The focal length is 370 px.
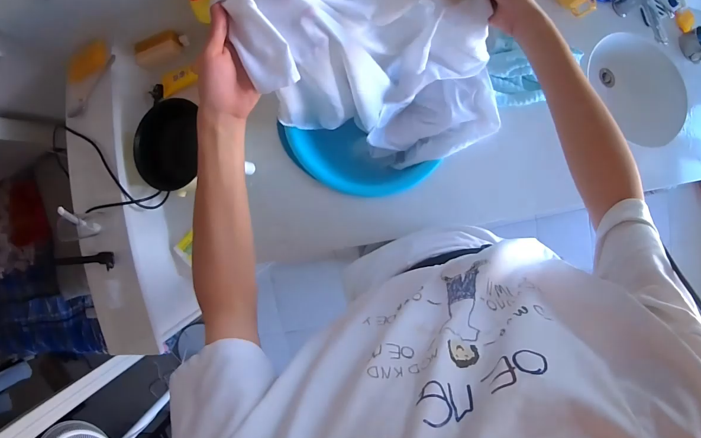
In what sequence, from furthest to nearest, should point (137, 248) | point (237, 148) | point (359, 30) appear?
point (137, 248)
point (359, 30)
point (237, 148)

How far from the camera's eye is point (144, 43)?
64.3cm

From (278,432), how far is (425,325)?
0.547 feet

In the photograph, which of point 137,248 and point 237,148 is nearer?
point 237,148

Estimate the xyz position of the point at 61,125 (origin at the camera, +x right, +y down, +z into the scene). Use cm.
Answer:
(-64.2, -21.1, 60.0)

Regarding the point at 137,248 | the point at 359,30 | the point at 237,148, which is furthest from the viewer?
the point at 137,248

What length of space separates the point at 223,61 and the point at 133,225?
0.443 m

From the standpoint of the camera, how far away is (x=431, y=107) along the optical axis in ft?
2.264

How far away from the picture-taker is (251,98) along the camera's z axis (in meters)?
0.366

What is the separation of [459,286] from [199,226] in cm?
28.8

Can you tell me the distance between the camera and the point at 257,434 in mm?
245

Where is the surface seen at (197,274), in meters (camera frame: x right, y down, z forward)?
(-0.176, 0.063, 0.390)

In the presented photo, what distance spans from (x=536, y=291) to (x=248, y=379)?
0.296 meters

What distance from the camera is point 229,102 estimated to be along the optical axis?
0.355 m

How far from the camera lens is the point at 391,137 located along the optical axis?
2.454ft

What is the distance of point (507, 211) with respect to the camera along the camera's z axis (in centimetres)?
136.6

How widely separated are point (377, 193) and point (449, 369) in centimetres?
57.4

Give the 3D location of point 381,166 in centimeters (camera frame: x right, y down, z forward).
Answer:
(6.9, -11.5, 79.4)

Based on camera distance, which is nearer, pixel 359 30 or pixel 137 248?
pixel 359 30

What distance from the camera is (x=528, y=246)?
0.443 meters

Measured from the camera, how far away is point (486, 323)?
317 mm

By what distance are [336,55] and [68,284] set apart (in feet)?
5.168
